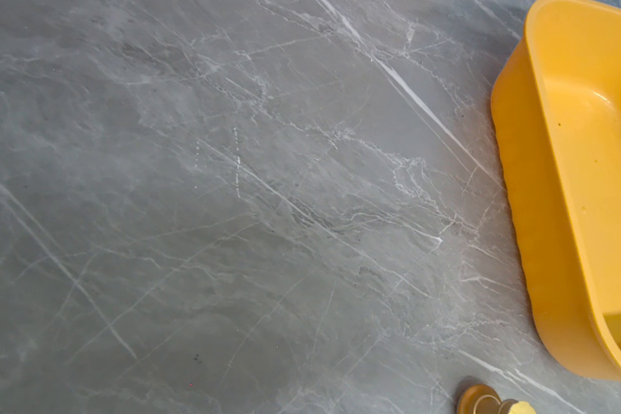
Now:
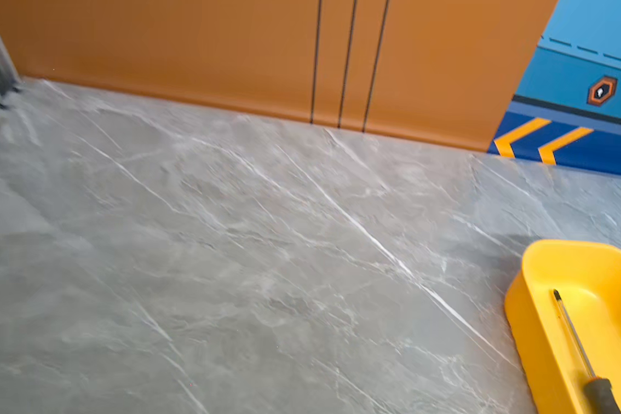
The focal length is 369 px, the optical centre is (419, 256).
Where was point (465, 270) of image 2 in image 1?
[440, 46]
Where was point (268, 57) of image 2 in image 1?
out of view
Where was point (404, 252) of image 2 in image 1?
[350, 4]
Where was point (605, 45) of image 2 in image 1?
out of view
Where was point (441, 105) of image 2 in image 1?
out of view
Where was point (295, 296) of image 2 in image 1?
[167, 44]
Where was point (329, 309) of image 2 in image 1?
[225, 71]
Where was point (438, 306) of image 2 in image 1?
[396, 90]
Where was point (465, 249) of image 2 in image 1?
[444, 16]
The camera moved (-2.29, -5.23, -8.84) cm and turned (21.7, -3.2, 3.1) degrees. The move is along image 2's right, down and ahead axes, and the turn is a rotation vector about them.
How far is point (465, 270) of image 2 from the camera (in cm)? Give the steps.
In image 1: (440, 46)
Lens distortion: small, but non-square pixels can throw off triangulation
Depth by eye ≈ 40.9 cm
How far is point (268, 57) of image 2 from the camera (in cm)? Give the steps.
In image 1: out of view, so can't triangulate
Depth by eye ≈ 44.6 cm
